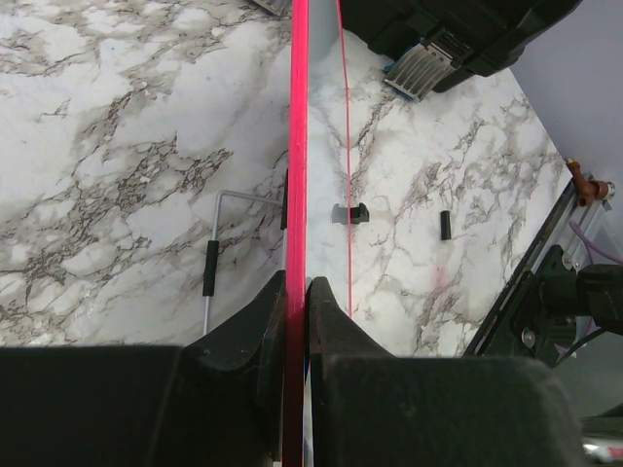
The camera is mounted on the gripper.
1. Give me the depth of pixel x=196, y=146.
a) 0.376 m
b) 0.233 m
a
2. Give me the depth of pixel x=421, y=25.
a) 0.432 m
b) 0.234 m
a
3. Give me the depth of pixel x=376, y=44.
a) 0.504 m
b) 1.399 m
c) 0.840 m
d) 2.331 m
a
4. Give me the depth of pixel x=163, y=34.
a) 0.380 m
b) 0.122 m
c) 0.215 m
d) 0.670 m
a
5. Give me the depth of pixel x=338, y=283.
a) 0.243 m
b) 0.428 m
b
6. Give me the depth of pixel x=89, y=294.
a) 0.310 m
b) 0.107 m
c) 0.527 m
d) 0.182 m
a
